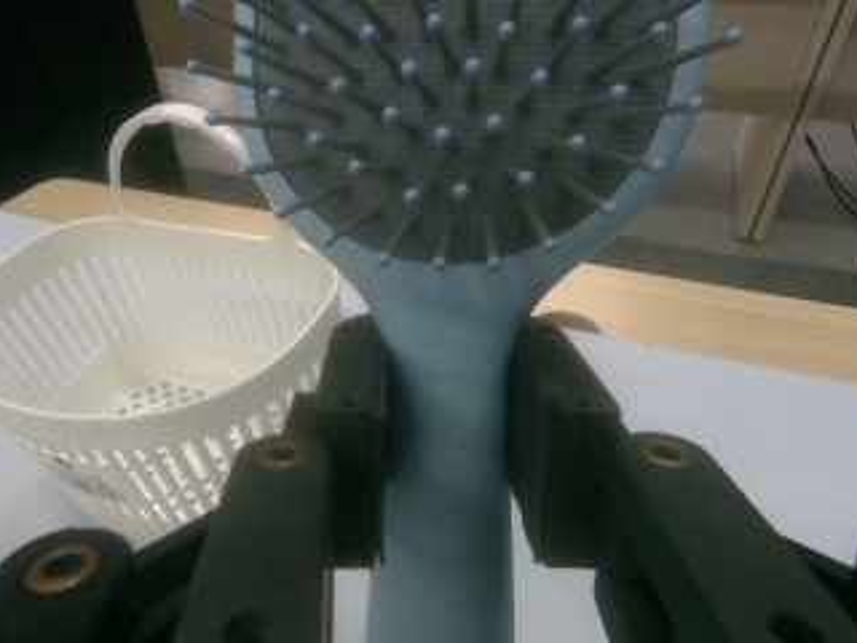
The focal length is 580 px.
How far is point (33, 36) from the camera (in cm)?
115.7
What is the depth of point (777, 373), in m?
0.315
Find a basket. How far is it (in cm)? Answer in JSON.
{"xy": [137, 338], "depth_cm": 32.4}
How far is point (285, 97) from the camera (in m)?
0.080
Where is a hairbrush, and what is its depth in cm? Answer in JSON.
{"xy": [464, 127], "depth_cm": 7.9}
